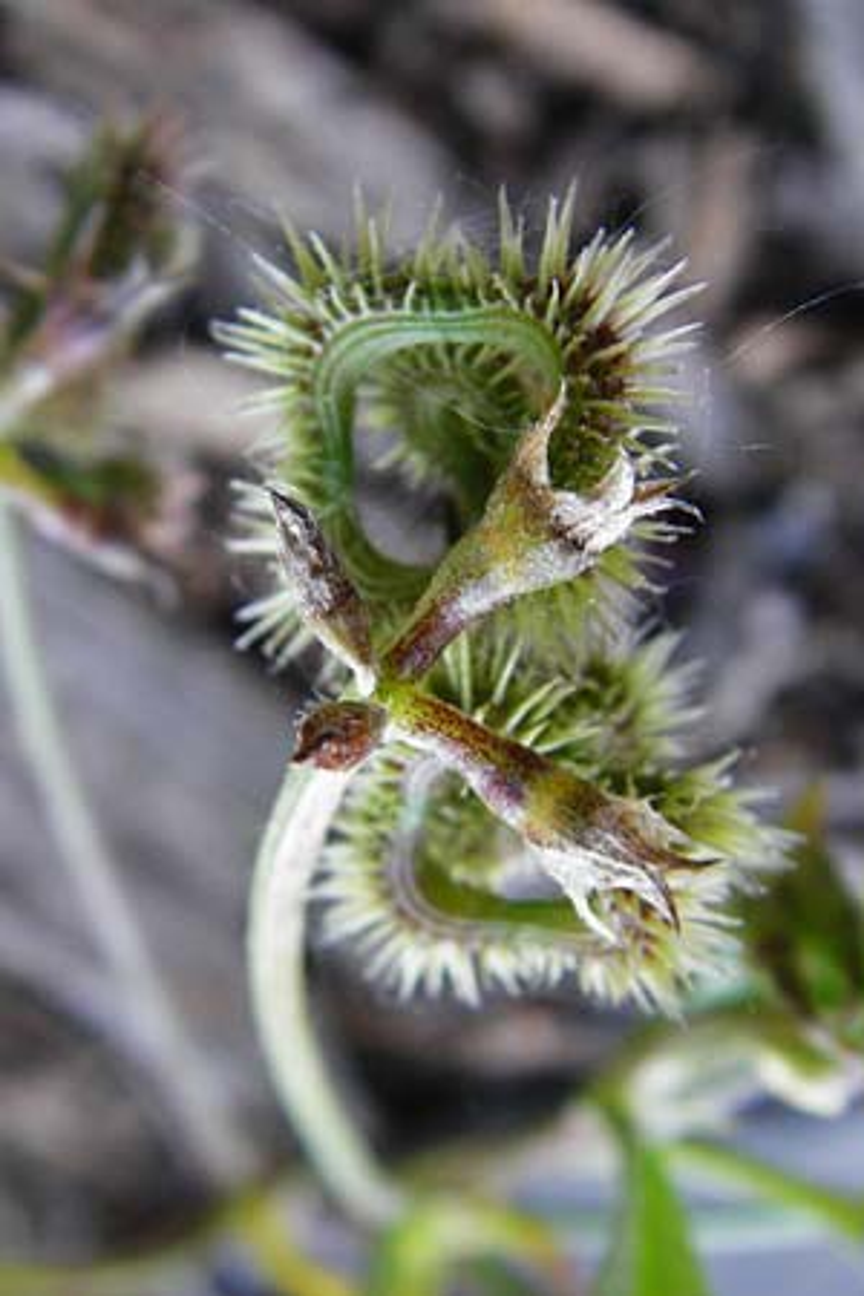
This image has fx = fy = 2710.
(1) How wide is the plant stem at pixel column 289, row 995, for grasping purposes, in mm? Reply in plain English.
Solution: The true width of the plant stem at pixel column 289, row 995 is 2 millimeters.
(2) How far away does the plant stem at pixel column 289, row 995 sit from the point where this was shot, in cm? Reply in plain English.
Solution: The plant stem at pixel column 289, row 995 appears at a camera distance of 9.0 centimeters.
